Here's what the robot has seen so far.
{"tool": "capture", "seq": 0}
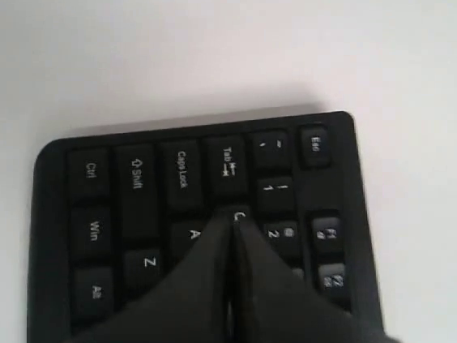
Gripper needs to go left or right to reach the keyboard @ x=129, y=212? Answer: left
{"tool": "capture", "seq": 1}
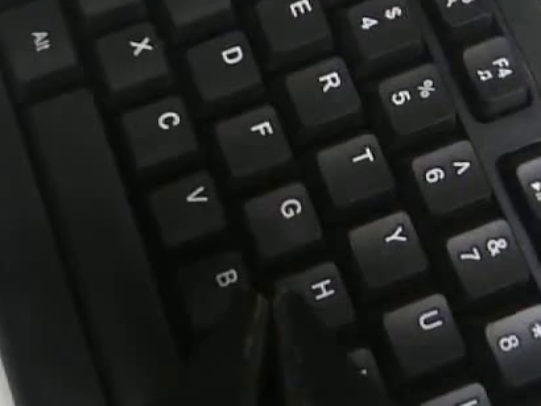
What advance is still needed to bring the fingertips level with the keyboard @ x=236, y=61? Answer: ~5.1 centimeters
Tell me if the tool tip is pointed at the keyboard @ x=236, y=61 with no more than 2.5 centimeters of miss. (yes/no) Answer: no
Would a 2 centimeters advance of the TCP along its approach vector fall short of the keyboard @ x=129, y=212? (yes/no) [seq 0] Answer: yes
